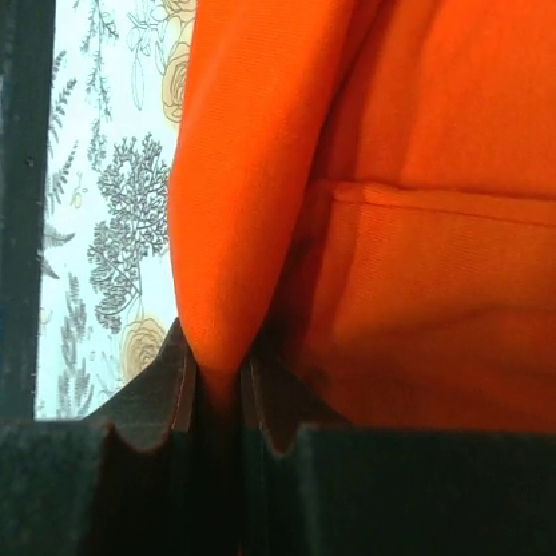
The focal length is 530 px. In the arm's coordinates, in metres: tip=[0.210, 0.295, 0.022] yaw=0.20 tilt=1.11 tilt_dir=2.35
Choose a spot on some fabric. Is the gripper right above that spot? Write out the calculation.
Fabric: pixel (412, 191)
Spot straight below the gripper: (253, 327)
Error right in the picture ≈ 0.058 m
Error up in the picture ≈ 0.035 m
Picture right, in the arm's axes = (cos(yaw), sin(yaw)) = (cos(0.20), sin(0.20)) = (0.980, 0.199)
Picture up, in the arm's axes = (-sin(yaw), cos(yaw)) = (-0.199, 0.980)
Move = error right × picture right + error up × picture up = 0.058 × (0.980, 0.199) + 0.035 × (-0.199, 0.980) = (0.050, 0.046) m
New position = tip + move = (0.210, 0.295) + (0.050, 0.046) = (0.260, 0.341) m
Length of the move = √(0.050² + 0.046²) = 0.068 m
Lined up (within 0.02 m)? 0.068 ≥ 0.02, so no
